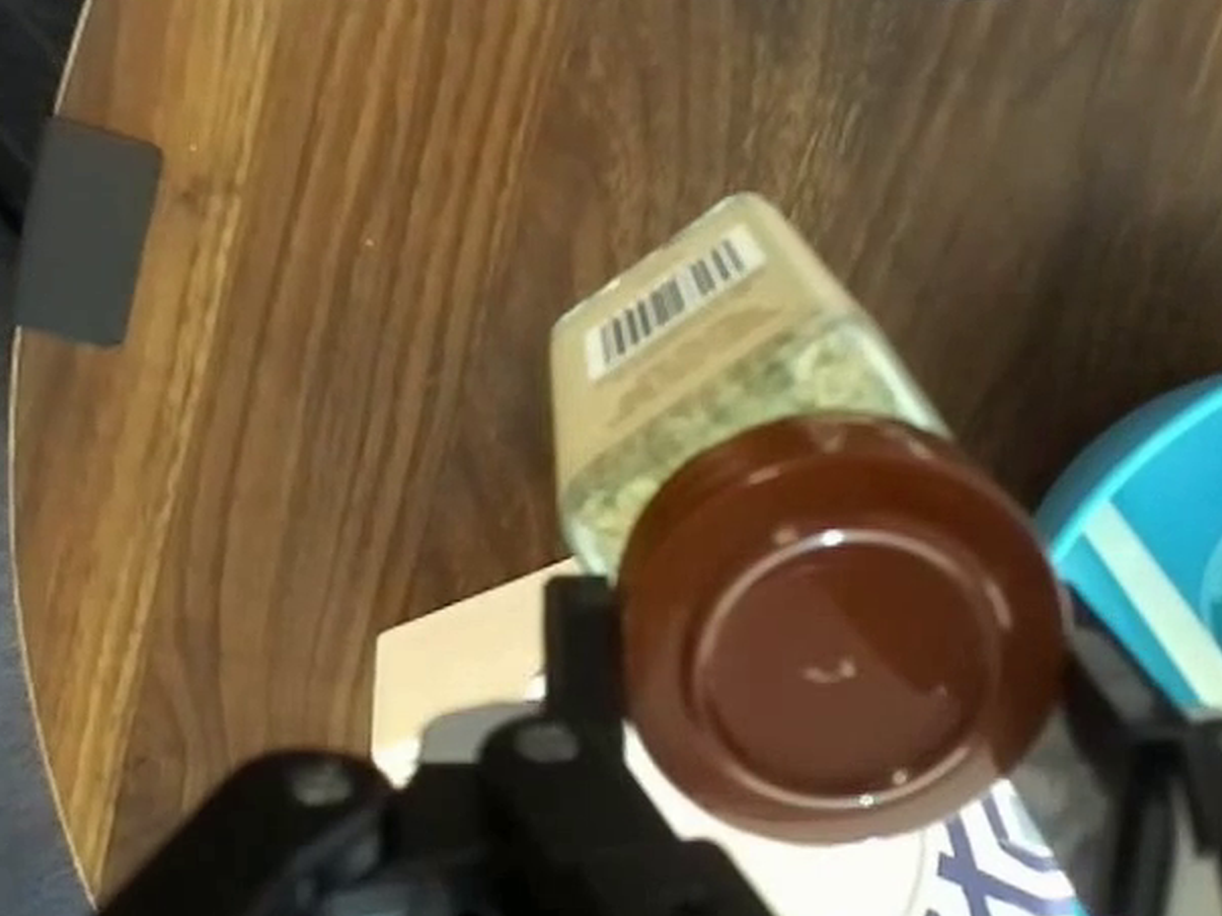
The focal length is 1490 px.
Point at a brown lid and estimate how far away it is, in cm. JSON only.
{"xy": [842, 598], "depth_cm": 14.5}
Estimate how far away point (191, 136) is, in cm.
34.4
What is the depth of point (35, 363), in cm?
36.1
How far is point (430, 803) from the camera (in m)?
0.125
